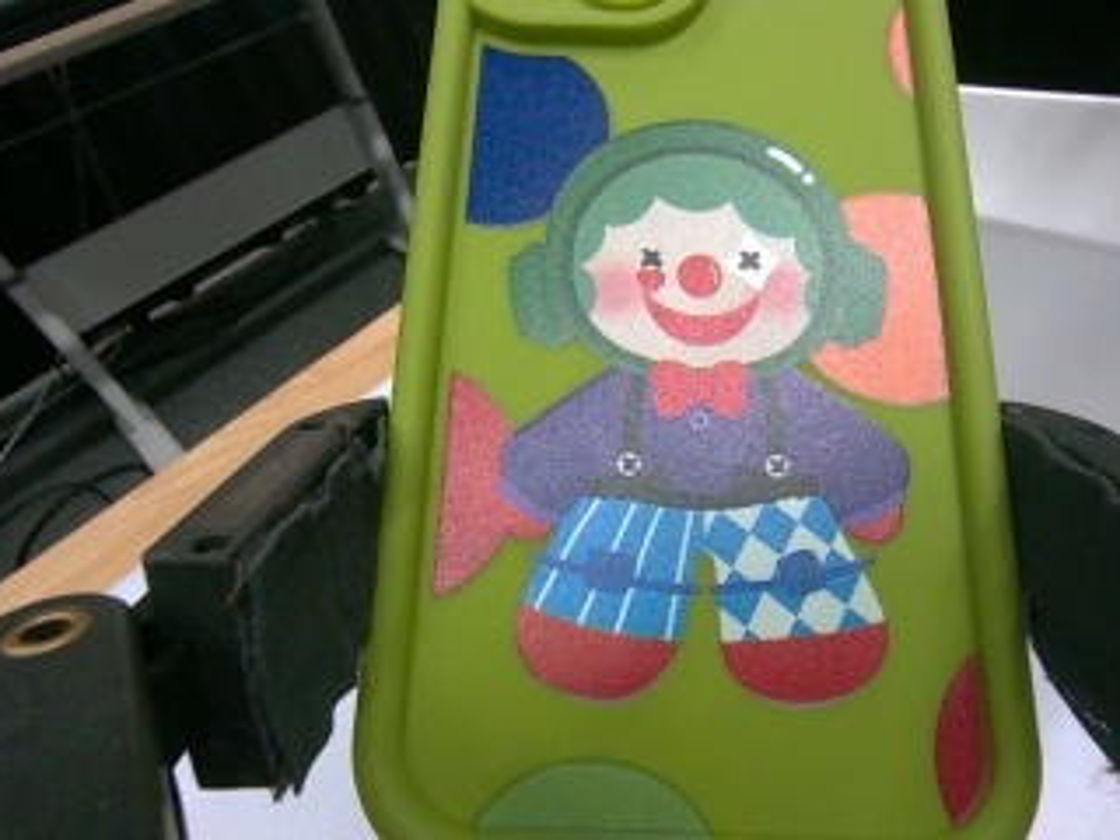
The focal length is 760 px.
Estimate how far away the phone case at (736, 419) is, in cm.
8.3
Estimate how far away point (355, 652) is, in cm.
7.5
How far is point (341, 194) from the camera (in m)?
2.153
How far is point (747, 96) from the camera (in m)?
0.097
